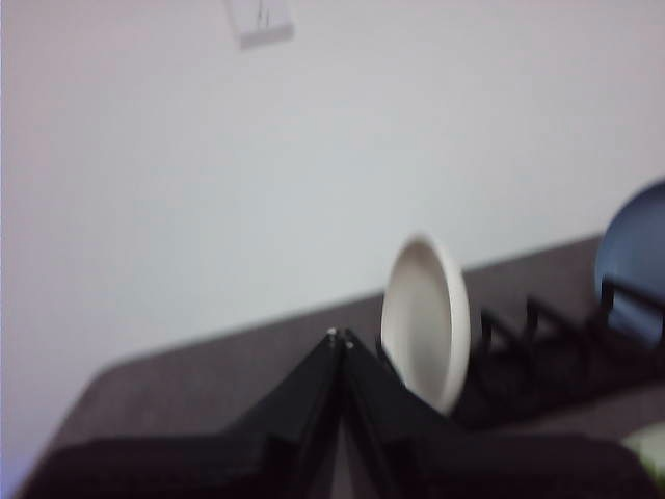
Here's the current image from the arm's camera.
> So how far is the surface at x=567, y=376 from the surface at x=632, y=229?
about 213 mm
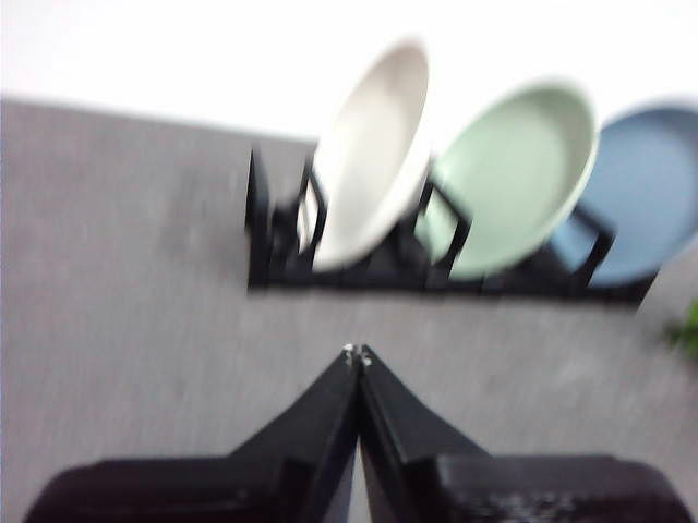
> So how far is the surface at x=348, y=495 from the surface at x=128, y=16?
about 735 mm
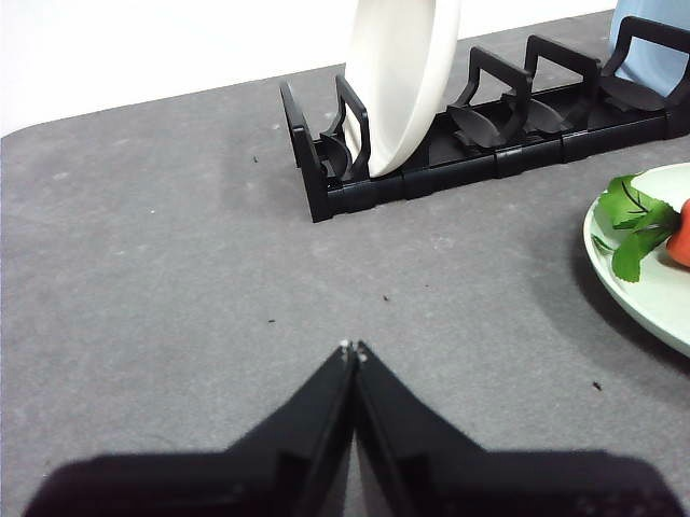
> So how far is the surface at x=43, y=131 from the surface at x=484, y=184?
about 605 mm
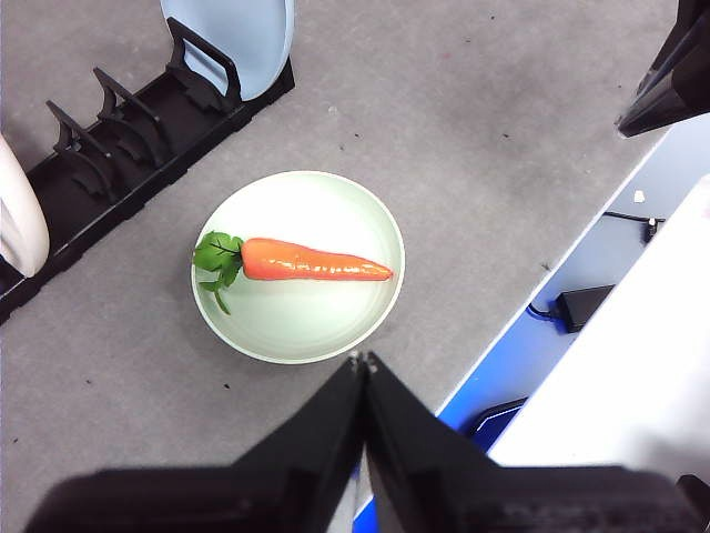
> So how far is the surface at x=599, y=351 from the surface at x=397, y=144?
about 294 mm
